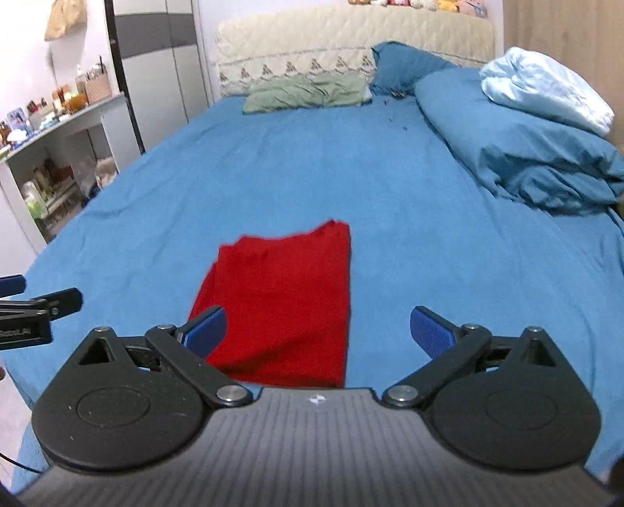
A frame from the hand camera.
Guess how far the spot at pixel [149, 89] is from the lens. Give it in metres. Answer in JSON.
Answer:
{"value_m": 1.267}
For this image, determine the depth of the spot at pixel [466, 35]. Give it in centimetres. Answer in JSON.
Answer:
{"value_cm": 129.4}
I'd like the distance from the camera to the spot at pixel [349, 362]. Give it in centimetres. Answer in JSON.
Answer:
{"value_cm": 36.1}
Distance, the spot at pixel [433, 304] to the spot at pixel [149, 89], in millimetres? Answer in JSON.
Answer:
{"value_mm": 1747}
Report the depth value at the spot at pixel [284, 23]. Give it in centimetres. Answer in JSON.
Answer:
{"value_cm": 135.4}
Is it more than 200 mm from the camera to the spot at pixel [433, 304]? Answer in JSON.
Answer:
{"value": true}
